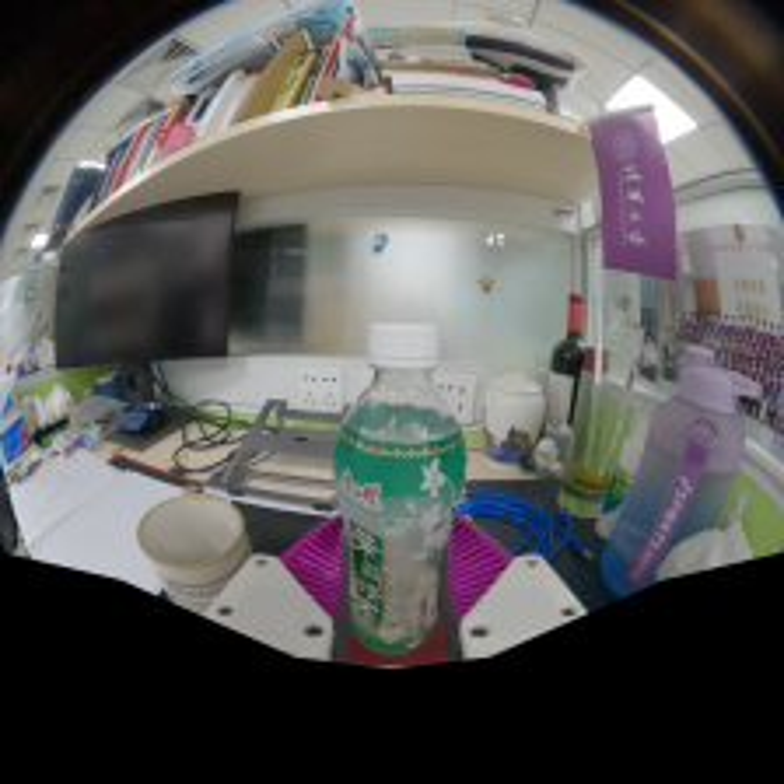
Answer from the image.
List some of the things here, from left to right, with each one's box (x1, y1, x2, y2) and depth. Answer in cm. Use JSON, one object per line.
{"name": "beige ceramic mug", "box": [136, 494, 252, 612], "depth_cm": 19.2}
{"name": "blue cable", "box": [455, 494, 592, 564], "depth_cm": 28.2}
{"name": "white ceramic jar", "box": [483, 371, 546, 462], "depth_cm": 41.1}
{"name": "dark wine bottle", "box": [550, 294, 584, 427], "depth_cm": 43.2}

